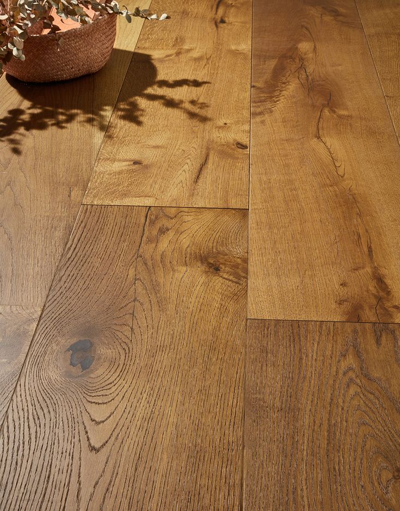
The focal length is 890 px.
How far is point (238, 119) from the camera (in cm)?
168.5
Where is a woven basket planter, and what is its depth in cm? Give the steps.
Position in the image: (67, 54)
Endpoints: (8, 73), (115, 35)
Span in pixels = √((115 - 8)² + (73 - 35)²) = 114 px
Physical span ≈ 22.0 cm
Depth = focal length × physical span / span in pixels = 890 × 22.0 / 114 = 171.8 cm
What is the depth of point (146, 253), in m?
1.405
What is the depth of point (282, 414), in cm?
121.1
